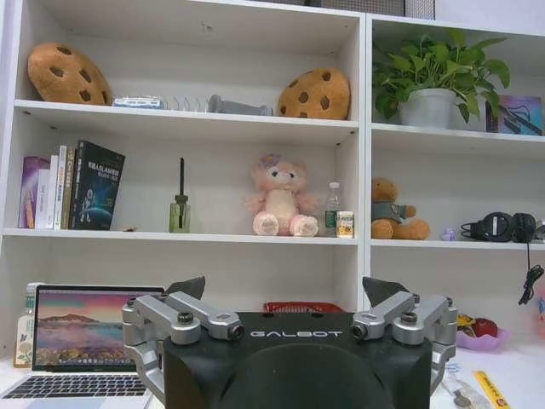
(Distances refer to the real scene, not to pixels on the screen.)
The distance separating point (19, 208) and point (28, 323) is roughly 13 inches.
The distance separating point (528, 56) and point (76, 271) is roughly 68 inches.
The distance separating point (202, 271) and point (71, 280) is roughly 17 inches.
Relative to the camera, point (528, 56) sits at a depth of 46 inches.
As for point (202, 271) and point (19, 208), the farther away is point (202, 271).
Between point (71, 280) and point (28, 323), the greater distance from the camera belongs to point (71, 280).
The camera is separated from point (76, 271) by 43 inches.
